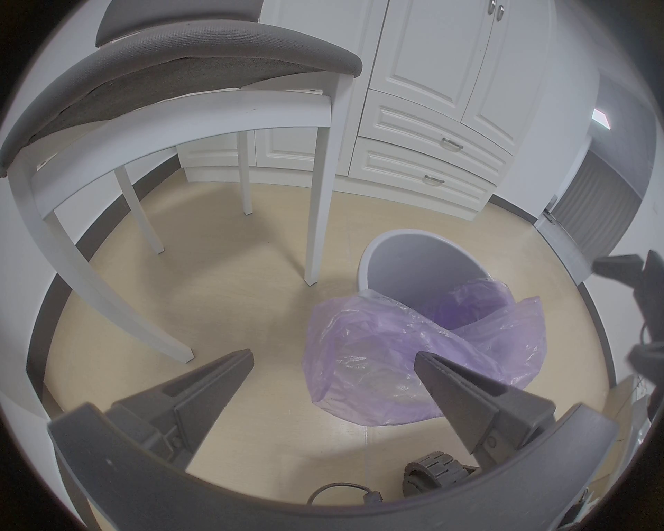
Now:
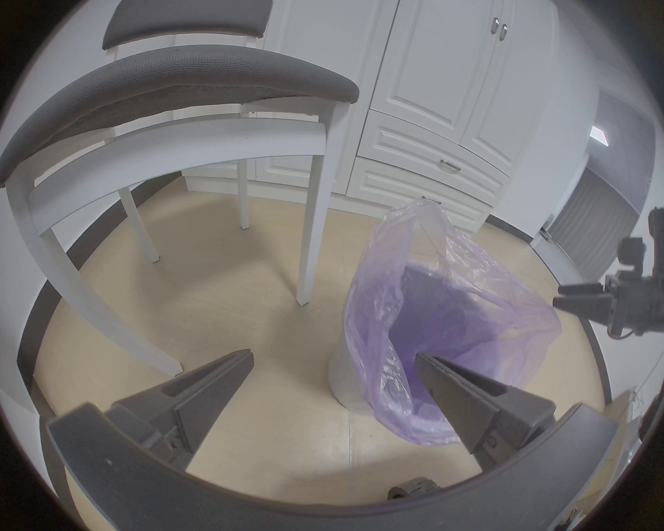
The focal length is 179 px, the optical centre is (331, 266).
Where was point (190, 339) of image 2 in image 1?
[199, 325]
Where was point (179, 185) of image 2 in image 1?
[179, 177]
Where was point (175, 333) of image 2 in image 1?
[185, 320]
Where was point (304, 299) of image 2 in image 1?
[313, 278]
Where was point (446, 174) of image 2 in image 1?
[449, 153]
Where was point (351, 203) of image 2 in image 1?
[354, 184]
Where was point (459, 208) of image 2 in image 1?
[462, 187]
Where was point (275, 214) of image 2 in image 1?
[277, 198]
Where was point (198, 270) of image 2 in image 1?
[204, 257]
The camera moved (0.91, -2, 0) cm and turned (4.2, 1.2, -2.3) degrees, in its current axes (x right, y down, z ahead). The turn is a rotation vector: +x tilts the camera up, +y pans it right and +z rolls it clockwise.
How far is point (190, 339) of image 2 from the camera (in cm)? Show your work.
Same point in image 1: (199, 325)
Lens distortion: too large to triangulate
Depth ≈ 31.5 cm
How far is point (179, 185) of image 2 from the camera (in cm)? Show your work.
Same point in image 1: (179, 177)
Lens distortion: too large to triangulate
Depth ≈ 74.7 cm
